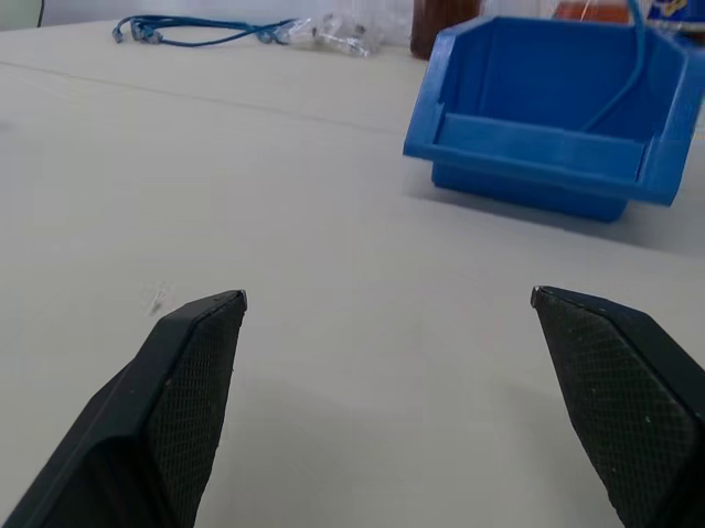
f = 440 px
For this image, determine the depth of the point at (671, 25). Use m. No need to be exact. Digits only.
0.45

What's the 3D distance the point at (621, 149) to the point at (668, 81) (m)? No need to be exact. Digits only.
0.06

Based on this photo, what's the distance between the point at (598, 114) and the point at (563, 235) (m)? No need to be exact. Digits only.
0.13

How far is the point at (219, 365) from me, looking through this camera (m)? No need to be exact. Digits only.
0.08

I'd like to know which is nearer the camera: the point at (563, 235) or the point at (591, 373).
point at (591, 373)

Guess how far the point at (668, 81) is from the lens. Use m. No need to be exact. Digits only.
0.22

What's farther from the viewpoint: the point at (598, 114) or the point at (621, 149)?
point at (598, 114)

